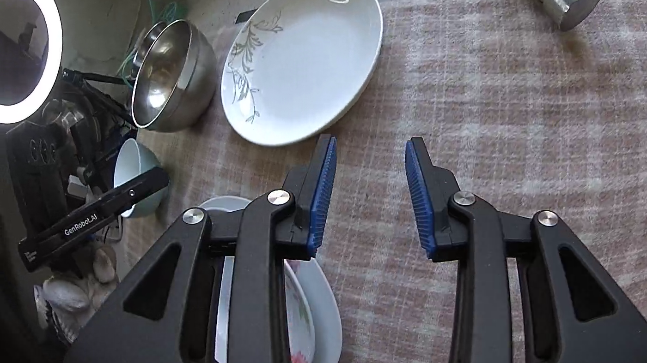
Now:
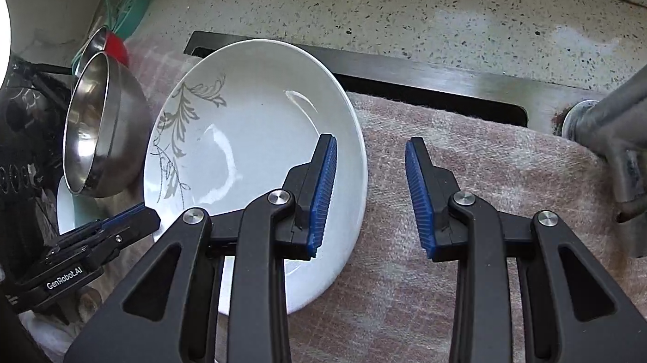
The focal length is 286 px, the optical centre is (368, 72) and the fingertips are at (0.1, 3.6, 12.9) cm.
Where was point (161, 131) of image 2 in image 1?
[234, 56]
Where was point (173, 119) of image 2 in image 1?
[243, 48]
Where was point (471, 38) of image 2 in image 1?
out of view
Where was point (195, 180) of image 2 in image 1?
[263, 83]
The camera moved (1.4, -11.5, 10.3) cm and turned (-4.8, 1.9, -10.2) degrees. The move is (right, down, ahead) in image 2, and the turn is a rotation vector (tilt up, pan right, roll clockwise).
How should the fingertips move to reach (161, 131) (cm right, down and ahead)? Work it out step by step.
Match in image 1: (234, 56)
Lens distortion: too large to triangulate
Depth ≈ 18.0 cm
Right of the camera ≈ -16.5 cm
Down from the camera ≈ 4.7 cm
Offset = (right, down, depth) − fingertips = (-16.5, 4.7, 18.0) − (0.1, 3.6, 12.9) = (-16.6, 1.1, 5.1) cm
Would closing now pinch that exact spot? no
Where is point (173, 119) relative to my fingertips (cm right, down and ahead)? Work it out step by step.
Match in image 1: (243, 48)
Lens distortion: too large to triangulate
Depth ≈ 18.7 cm
Right of the camera ≈ -15.5 cm
Down from the camera ≈ 3.8 cm
Offset = (right, down, depth) − fingertips = (-15.5, 3.8, 18.7) − (0.1, 3.6, 12.9) = (-15.6, 0.2, 5.8) cm
Would closing now pinch that exact spot? no
